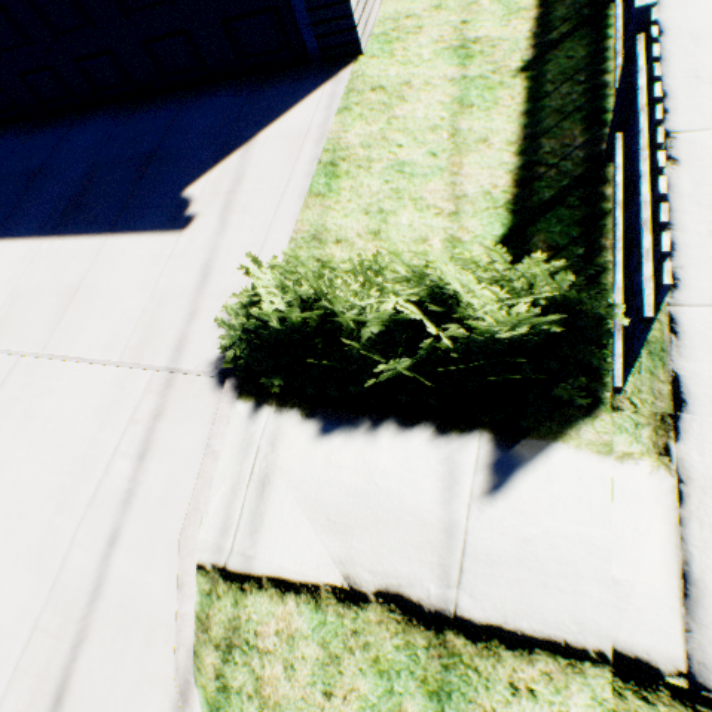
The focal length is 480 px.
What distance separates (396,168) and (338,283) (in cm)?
207

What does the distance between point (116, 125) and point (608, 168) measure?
7.33m

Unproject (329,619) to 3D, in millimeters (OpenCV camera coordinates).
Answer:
(-190, 1738, 3110)

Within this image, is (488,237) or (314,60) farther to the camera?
(314,60)

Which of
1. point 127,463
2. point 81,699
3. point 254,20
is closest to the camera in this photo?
point 81,699

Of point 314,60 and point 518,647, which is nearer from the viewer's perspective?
point 518,647

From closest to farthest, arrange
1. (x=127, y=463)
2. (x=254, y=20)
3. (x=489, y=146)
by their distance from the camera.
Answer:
(x=127, y=463), (x=489, y=146), (x=254, y=20)

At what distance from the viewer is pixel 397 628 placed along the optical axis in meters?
3.00

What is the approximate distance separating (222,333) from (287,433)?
1.45m

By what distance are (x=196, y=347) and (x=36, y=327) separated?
2539 mm

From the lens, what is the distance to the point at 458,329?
11.2 feet

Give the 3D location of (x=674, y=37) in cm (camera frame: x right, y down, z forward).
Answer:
(304, -307, 496)

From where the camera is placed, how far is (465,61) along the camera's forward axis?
19.2 ft

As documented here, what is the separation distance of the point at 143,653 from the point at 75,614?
2.48 feet

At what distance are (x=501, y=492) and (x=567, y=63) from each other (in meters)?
4.72

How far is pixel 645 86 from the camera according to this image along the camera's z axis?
11.0ft

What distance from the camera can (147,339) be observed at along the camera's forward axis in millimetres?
4978

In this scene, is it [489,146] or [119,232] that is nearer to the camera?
[489,146]

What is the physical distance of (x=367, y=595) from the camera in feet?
10.3

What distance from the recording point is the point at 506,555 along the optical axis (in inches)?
121

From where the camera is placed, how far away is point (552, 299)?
3.25 metres

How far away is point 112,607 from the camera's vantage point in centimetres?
355

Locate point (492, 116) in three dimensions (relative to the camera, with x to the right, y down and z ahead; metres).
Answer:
(1.42, -2.54, 5.26)
